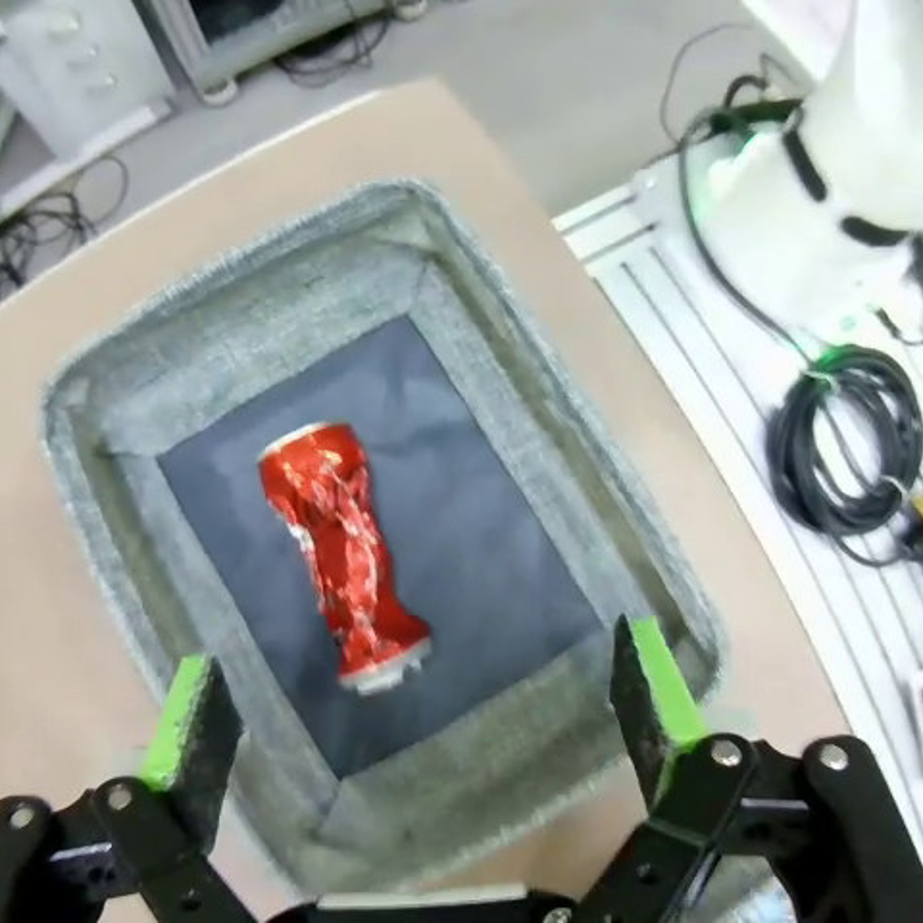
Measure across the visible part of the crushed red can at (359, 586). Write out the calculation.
Real size: about 12.5 cm
Edges: (297, 429), (397, 681)
Apparent size = sqrt((397 - 297)^2 + (681 - 429)^2) = 271 px
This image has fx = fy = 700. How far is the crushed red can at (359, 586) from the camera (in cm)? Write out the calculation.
Depth = focal length * real size / apparent size = 700 * 12.5 / 271 = 32.3 cm
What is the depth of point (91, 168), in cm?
141.2
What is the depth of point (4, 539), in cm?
37.6
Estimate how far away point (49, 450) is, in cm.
29.6
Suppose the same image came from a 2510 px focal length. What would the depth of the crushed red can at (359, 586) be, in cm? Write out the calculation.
Depth = focal length * real size / apparent size = 2510 * 12.5 / 271 = 115.8 cm
